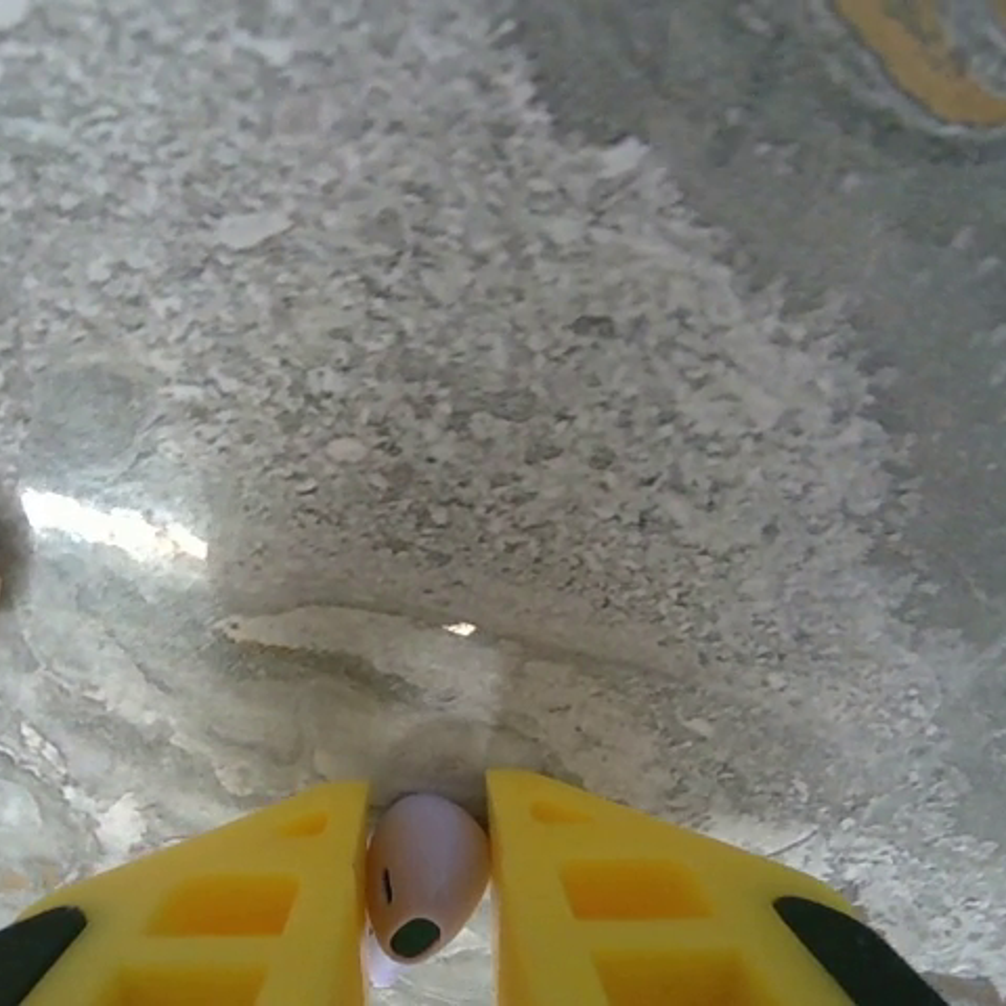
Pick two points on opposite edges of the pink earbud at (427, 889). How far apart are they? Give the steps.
Real size ≈ 1.7 cm
Opposite edges: (427, 793), (427, 958)
Size in pixels = 958 - 793 = 165 px
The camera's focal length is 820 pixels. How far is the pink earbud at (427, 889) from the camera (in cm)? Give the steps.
Distance from the camera = focal length * real size / size in pixels = 820 * 1.7 / 165 = 8.4 cm
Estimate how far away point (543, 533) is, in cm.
7.7
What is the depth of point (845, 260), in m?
0.07
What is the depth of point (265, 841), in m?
0.07
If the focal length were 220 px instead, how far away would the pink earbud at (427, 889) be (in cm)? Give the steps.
Distance from the camera = focal length * real size / size in pixels = 220 * 1.7 / 165 = 2.3 cm
